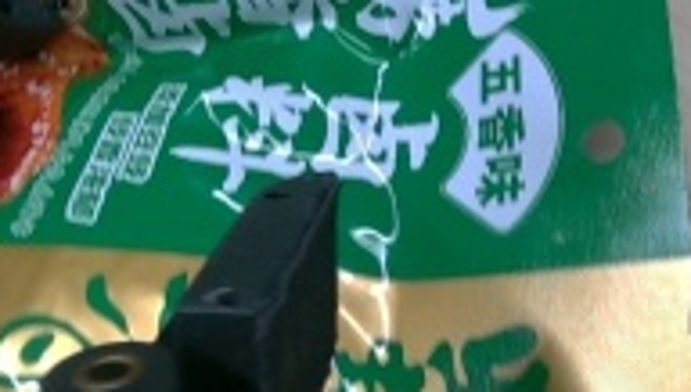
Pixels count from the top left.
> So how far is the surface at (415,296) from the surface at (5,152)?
Around 9.2cm
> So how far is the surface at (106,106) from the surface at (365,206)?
Around 6.2cm
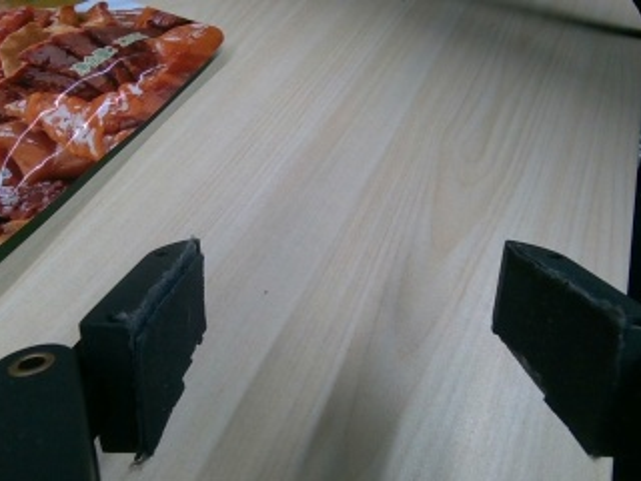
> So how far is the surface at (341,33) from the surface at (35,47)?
Around 14.4cm
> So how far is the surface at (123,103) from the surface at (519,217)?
Around 16.9cm
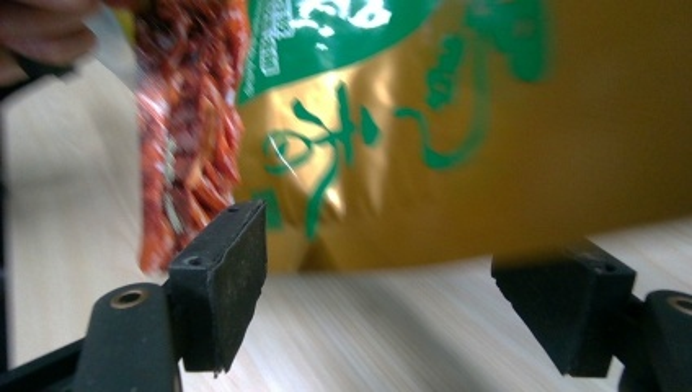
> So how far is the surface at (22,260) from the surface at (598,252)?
Around 32.2cm
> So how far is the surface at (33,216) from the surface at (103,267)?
Around 11.0cm
